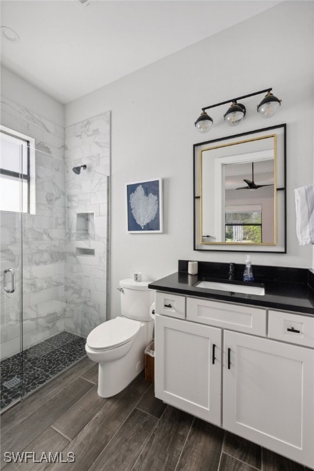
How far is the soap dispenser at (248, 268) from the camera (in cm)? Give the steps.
Opposite edges: (248, 255), (248, 281)
Physical size ≈ 19.1 cm
Size in pixels = 281 - 255 = 26 px
Focal length ≈ 210 px
Distance = focal length * physical size / size in pixels = 210 * 19.1 / 26 = 154.3 cm
